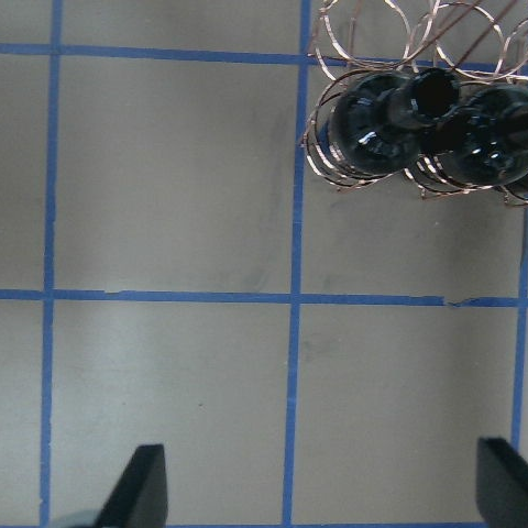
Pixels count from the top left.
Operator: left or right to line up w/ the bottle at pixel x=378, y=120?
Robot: Right, as far as I can tell.
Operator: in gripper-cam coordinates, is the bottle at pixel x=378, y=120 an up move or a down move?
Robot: Shift up.
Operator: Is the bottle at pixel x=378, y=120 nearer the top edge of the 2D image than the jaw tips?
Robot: Yes.
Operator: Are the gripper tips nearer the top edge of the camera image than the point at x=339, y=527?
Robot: Yes.
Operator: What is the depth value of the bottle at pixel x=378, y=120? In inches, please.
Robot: I'd say 12.8 inches.
